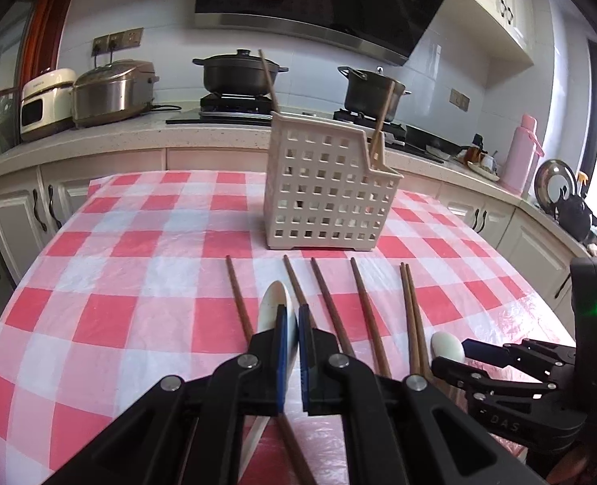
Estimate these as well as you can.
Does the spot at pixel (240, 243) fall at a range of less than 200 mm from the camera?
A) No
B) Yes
A
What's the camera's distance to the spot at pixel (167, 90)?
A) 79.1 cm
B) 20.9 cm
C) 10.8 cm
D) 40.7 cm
A
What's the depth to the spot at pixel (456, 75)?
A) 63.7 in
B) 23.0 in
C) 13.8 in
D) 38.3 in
D
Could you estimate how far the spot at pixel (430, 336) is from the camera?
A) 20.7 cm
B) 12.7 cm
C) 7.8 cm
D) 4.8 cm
A
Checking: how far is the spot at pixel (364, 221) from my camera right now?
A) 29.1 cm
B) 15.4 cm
A
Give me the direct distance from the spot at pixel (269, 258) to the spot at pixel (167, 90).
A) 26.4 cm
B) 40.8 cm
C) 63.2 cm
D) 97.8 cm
D
